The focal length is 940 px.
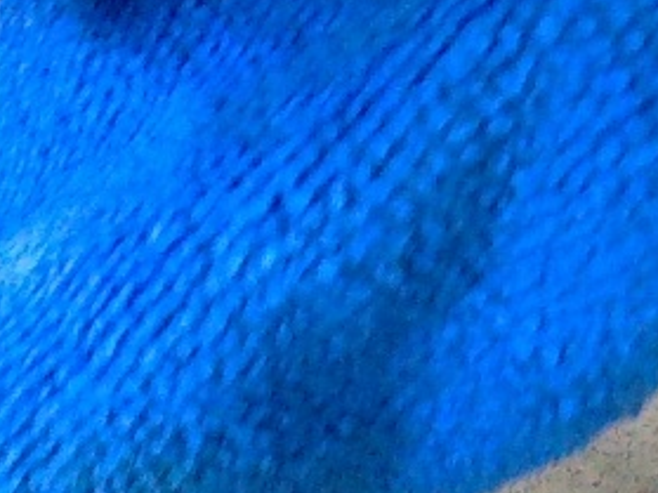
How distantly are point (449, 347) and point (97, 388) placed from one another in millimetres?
28

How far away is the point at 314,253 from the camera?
68mm

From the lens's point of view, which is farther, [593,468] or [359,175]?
[593,468]

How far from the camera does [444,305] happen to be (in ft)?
0.226

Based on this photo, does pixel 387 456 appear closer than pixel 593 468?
Yes

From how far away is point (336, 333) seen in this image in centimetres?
6.9

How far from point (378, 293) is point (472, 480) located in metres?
0.016

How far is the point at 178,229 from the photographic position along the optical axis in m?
0.076

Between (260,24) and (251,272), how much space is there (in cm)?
2.2

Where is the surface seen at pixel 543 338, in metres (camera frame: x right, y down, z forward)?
(0.015, 0.007, 0.066)

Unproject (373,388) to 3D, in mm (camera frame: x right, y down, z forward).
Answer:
(3, 11, 70)

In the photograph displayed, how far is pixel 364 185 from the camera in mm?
68

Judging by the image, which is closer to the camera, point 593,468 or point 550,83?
point 550,83

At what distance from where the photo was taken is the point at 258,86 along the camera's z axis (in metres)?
0.077

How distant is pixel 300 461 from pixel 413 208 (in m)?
0.021

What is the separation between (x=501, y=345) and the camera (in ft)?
0.221

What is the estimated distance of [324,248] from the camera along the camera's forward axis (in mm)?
68

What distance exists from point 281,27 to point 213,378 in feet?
0.095

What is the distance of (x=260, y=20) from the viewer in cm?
8.0

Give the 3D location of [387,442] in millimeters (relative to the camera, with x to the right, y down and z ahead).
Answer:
(5, 15, 72)
